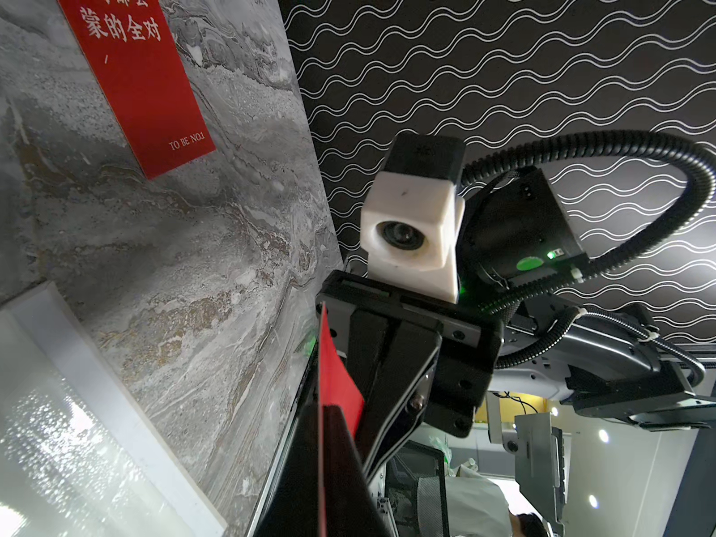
Compute the depth of the surface at (140, 205) in camera coordinates.
Options: 20.5 cm | 13.8 cm
20.5 cm

Which is closer to where the photo was taken from, the surface at (106, 461) or the surface at (262, 76)?
Options: the surface at (262, 76) | the surface at (106, 461)
the surface at (106, 461)

distance from camera to the surface at (597, 119)?
Options: 76.2 cm | 54.1 cm
54.1 cm

